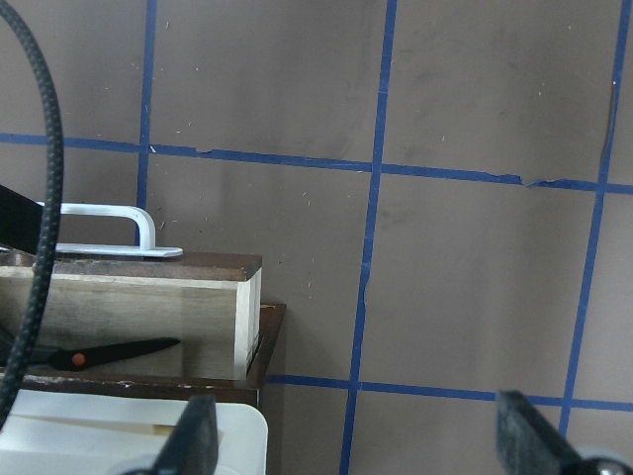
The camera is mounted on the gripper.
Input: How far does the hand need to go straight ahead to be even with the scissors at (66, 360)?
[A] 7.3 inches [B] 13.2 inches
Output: A
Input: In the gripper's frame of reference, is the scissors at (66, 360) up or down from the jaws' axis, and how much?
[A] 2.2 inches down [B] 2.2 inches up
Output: A
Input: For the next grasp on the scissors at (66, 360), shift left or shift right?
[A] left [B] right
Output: A
